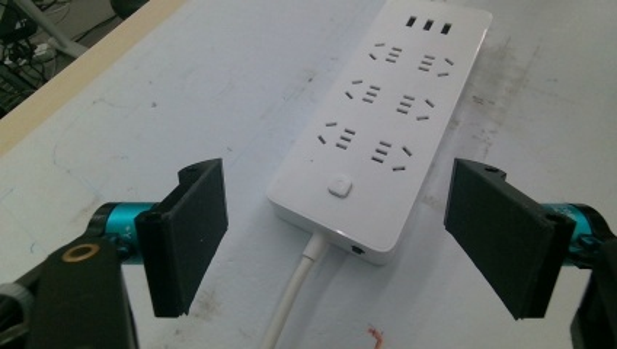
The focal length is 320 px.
I want to know how far the small rounded square button near [339, 188] is from the camera. (Unit: inches) Format: JSON
Answer: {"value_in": 7.5}
Is the spot at pixel [393, 181] or is the spot at pixel [42, 226] the farther one from the camera? Format: JSON
Answer: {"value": "spot at pixel [42, 226]"}
How far apart, point to point, are the small rounded square button near [339, 188] and the spot at pixel [393, 181] in inches? Format: JSON
Answer: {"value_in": 1.3}
Quick one: depth of the spot at pixel [373, 246] in inches? Format: JSON
Answer: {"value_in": 6.8}
which is deeper the spot at pixel [501, 297] or the spot at pixel [243, 85]
Format: JSON
Answer: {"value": "spot at pixel [243, 85]"}
